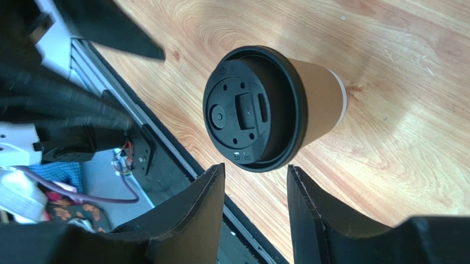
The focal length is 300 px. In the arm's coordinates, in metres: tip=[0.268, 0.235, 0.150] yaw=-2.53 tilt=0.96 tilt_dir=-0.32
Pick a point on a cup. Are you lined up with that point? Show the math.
Cup: at (268, 107)
Where the gripper would land if lowered vertically: (361, 136)
Gap right in the picture ≈ -0.014 m
Gap up in the picture ≈ 0.029 m
Picture right, in the arm's axes = (cos(yaw), sin(yaw)) = (cos(-2.53), sin(-2.53)) = (-0.819, -0.574)
Picture up, in the arm's axes = (-sin(yaw), cos(yaw)) = (0.574, -0.819)
Move = gap right × picture right + gap up × picture up = -0.014 × (-0.819, -0.574) + 0.029 × (0.574, -0.819) = (0.028, -0.016) m
Goal = tip + move = (0.268, 0.235) + (0.028, -0.016) = (0.296, 0.219) m
Distance to move = √(0.028² + (-0.016)²) = 0.032 m
Lined up (within 0.02 m)? 0.032 ≥ 0.02, so no
